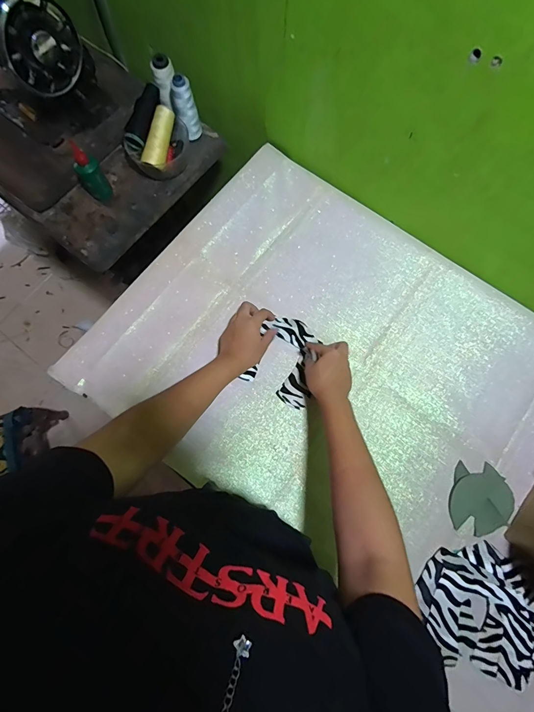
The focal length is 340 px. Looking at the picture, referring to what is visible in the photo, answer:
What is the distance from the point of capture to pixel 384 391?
58.6 centimetres

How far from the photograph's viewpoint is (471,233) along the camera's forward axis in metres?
0.55

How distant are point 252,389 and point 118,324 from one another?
265 millimetres

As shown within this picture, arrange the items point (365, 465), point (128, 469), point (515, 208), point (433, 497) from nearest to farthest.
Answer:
point (128, 469), point (365, 465), point (515, 208), point (433, 497)

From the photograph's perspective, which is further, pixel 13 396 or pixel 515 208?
pixel 13 396

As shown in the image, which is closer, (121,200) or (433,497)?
(433,497)

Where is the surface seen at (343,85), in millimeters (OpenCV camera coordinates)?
(114, -407, 514)

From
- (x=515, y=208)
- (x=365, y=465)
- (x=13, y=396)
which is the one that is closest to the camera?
(x=365, y=465)

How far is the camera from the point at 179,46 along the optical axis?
2.195ft

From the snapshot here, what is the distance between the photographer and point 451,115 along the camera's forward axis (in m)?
0.44

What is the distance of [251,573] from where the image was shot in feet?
0.75

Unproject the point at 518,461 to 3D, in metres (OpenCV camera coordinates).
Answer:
(0.406, 0.171, 0.553)

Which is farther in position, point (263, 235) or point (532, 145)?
point (263, 235)

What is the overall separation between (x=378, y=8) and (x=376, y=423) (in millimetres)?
556

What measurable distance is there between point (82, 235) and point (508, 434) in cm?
85.2

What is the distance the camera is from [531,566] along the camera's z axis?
508mm

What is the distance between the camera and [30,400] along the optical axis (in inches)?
51.34

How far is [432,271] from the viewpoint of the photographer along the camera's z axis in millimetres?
636

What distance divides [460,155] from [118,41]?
74.4cm

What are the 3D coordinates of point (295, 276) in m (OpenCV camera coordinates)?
(0.054, -0.150, 0.645)

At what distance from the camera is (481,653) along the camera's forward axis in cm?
48.0

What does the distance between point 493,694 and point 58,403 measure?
1413 millimetres

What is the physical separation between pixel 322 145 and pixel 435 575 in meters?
0.74
